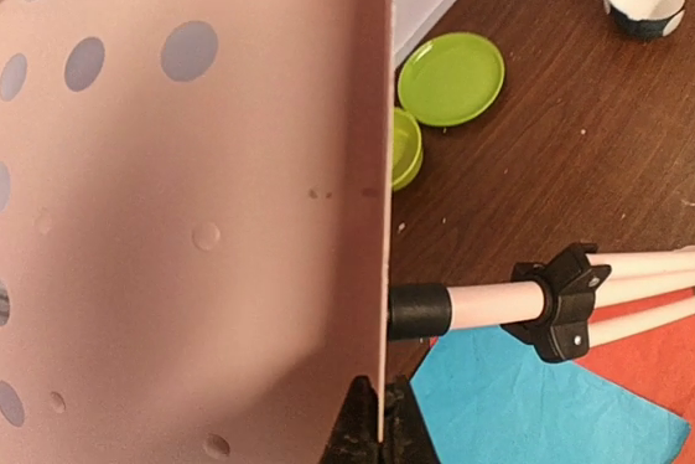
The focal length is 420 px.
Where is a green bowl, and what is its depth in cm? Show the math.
Position in the image: (406, 135)
Endpoints: (406, 185), (408, 115)
Span in pixels = sqrt((408 - 406)**2 + (185 - 115)**2) = 70 px
Real span ~ 8.9 cm
Distance from the camera = focal length * real span / span in pixels = 420 * 8.9 / 70 = 53.4 cm
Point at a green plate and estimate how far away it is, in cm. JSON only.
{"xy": [454, 76], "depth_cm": 56.2}
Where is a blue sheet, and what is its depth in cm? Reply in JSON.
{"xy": [503, 407], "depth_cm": 38.0}
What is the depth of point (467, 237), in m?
0.475
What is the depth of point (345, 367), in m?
0.099
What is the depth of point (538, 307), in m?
0.169
